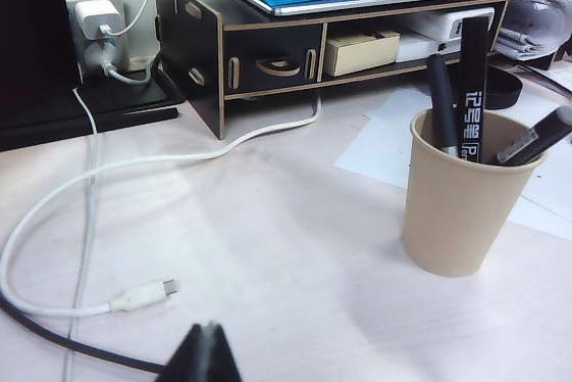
end effector tip to the cup @ (x=460, y=199) distance	0.215 m
the marker @ (x=553, y=128) depth along approach from the jaw tips	0.144 m
TCP lateral offset to the marker @ (x=553, y=128)	Right: 0.155 m
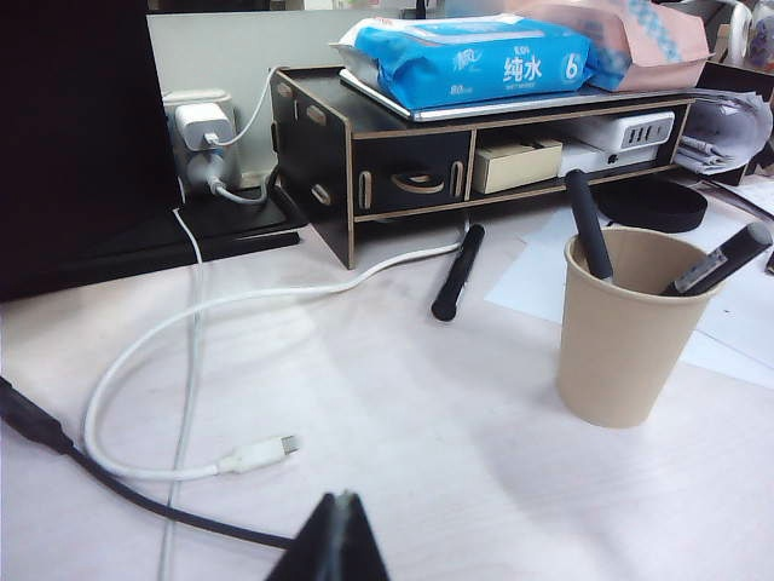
end effector tip to the cup distance	0.211 m
the marker @ (x=751, y=241) depth along approach from the jaw tips	0.144 m
TCP lateral offset to the marker @ (x=751, y=241)	Right: 0.152 m
